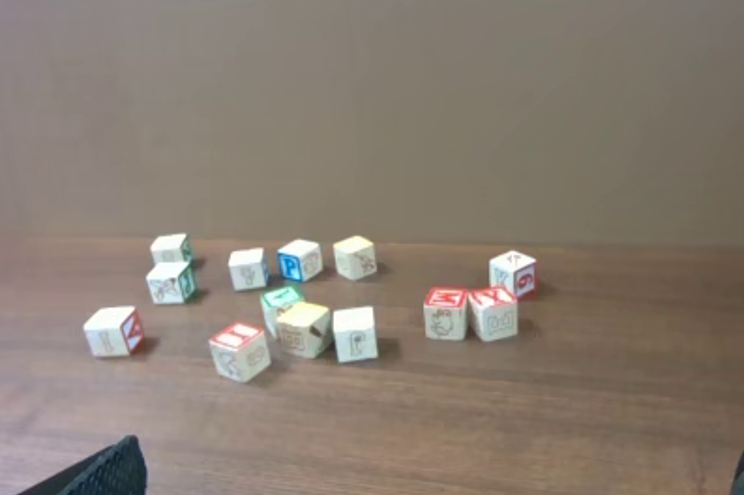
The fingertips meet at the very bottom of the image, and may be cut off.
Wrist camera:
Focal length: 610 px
The along-axis distance from the fingertips to the red-faced cube @ x=238, y=342 works out to 30.1 cm.
The lateral shift required before the jaws line up with the red-faced cube @ x=238, y=342 is 14.7 cm to the left.
